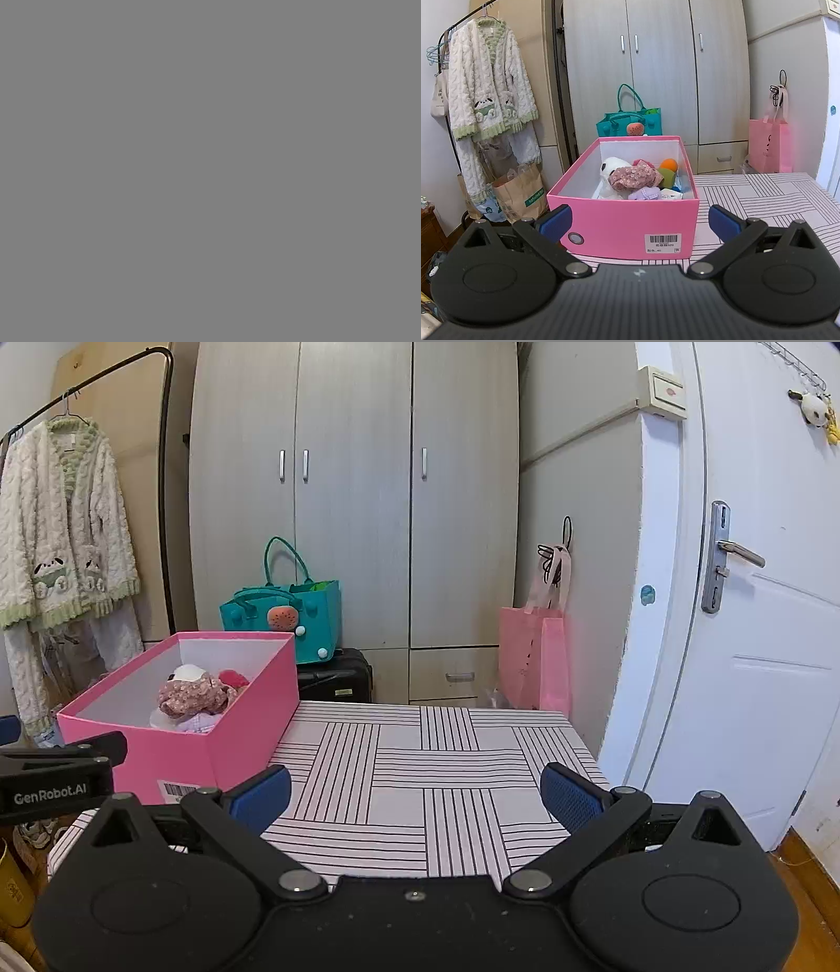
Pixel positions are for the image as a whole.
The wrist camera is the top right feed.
The range from the camera to the box seen at (624, 220) is 270 mm.
The spot at pixel (503, 35) has a depth from the camera of 855 mm.
From the box seen at (624, 220) to the spot at pixel (723, 107) it is 1101 mm.
